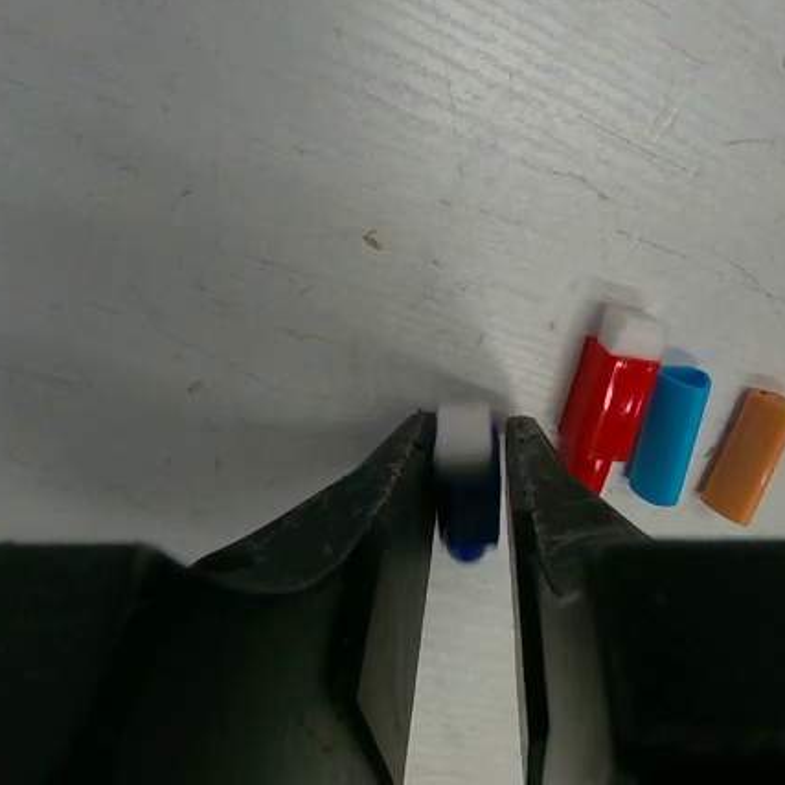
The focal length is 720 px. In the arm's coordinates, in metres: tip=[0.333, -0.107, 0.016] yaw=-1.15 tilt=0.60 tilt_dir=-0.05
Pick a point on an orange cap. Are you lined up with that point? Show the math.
Orange cap: at (749, 455)
Where the gripper would land, going straight down: (469, 431)
Error right in the picture ≈ 0.066 m
Error up in the picture ≈ -0.014 m
Picture right, in the arm's axes = (cos(yaw), sin(yaw)) = (cos(-1.15), sin(-1.15)) = (0.408, -0.913)
Picture up, in the arm's axes = (-sin(yaw), cos(yaw)) = (0.913, 0.408)
Move = error right · picture right + error up · picture up = 0.066 · (0.408, -0.913) + (-0.014) · (0.913, 0.408) = (0.014, -0.066) m
Target = tip + move = (0.333, -0.107) + (0.014, -0.066) = (0.347, -0.173) m
Length of the move = √(0.014² + (-0.066)²) = 0.067 m
Lined up (within 0.02 m)? 0.067 ≥ 0.02, so no
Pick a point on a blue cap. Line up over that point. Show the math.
Blue cap: at (668, 436)
Where the gripper would land, going straight down: (469, 431)
Error right in the picture ≈ 0.043 m
Error up in the picture ≈ -0.005 m
Picture right, in the arm's axes = (cos(yaw), sin(yaw)) = (cos(-1.15), sin(-1.15)) = (0.408, -0.913)
Picture up, in the arm's axes = (-sin(yaw), cos(yaw)) = (0.913, 0.408)
Move = error right · picture right + error up · picture up = 0.043 · (0.408, -0.913) + (-0.005) · (0.913, 0.408) = (0.013, -0.041) m
Target = tip + move = (0.333, -0.107) + (0.013, -0.041) = (0.346, -0.148) m
Length of the move = √(0.013² + (-0.041)²) = 0.043 m
Lined up before the move (within 0.02 m)? 0.043 ≥ 0.02, so no
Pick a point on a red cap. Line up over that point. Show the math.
Red cap: at (607, 412)
Where the gripper would land, going straight down: (469, 431)
Error right in the picture ≈ 0.027 m
Error up in the picture ≈ 0.004 m
Picture right, in the arm's axes = (cos(yaw), sin(yaw)) = (cos(-1.15), sin(-1.15)) = (0.408, -0.913)
Picture up, in the arm's axes = (-sin(yaw), cos(yaw)) = (0.913, 0.408)
Move = error right · picture right + error up · picture up = 0.027 · (0.408, -0.913) + 0.004 · (0.913, 0.408) = (0.015, -0.023) m
Target = tip + move = (0.333, -0.107) + (0.015, -0.023) = (0.348, -0.130) m
Length of the move = √(0.015² + (-0.023)²) = 0.027 m
Lined up before the move (within 0.02 m)? 0.027 ≥ 0.02, so no
